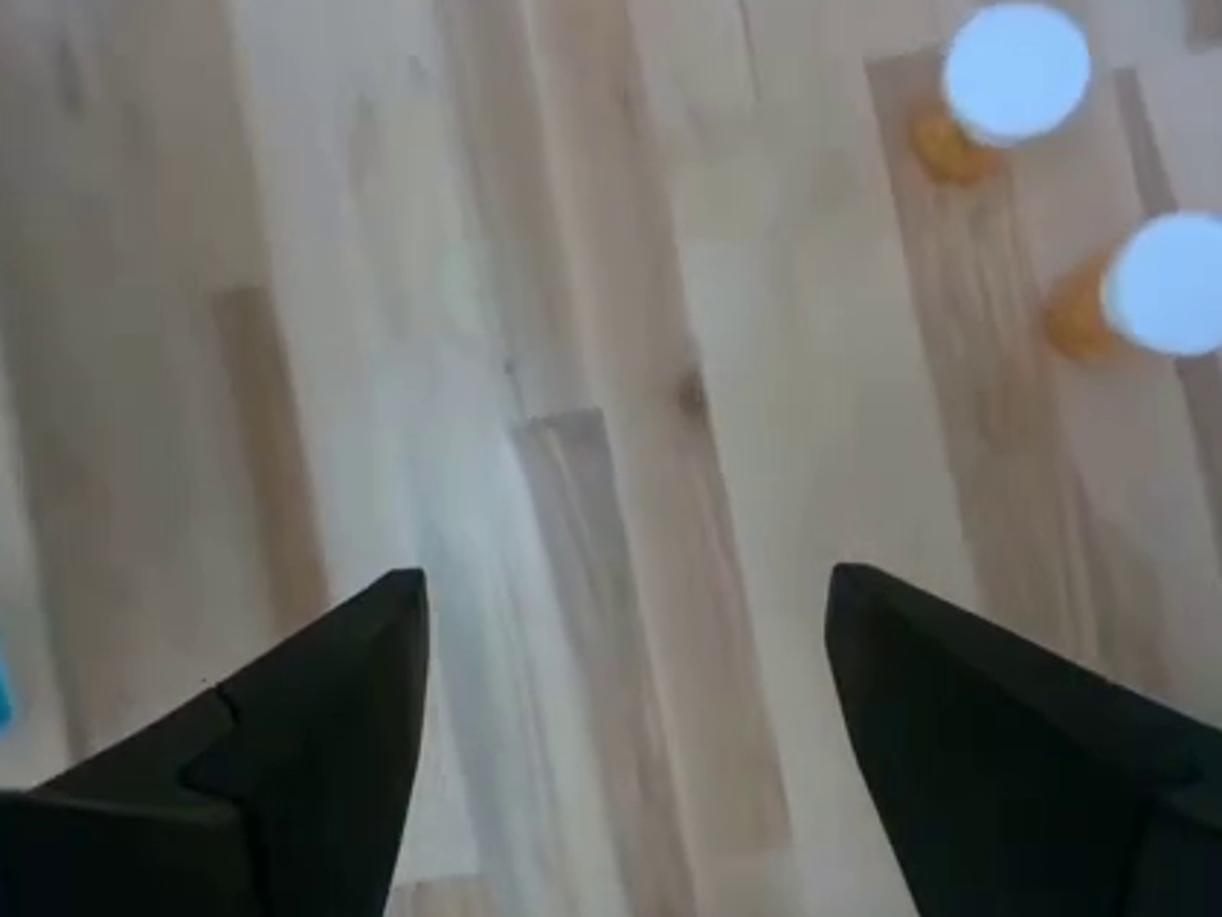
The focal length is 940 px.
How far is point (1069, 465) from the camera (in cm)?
36.6
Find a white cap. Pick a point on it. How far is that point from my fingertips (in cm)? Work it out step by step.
Where the fingertips would meet: at (627, 614), depth ≈ 11.0 cm
White cap: at (1017, 62), depth ≈ 30.8 cm
Ahead = object depth - fingertip depth = 30.8 - 11.0 = 19.8 cm
Right of the fingertips ≈ 14.7 cm
Down from the fingertips ≈ -14.7 cm
Total distance = √(ahead² + right² + down²) = √(19.8² + 14.7² + (-14.7)²) = 28.7 cm
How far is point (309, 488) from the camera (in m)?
0.412
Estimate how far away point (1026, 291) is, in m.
0.369
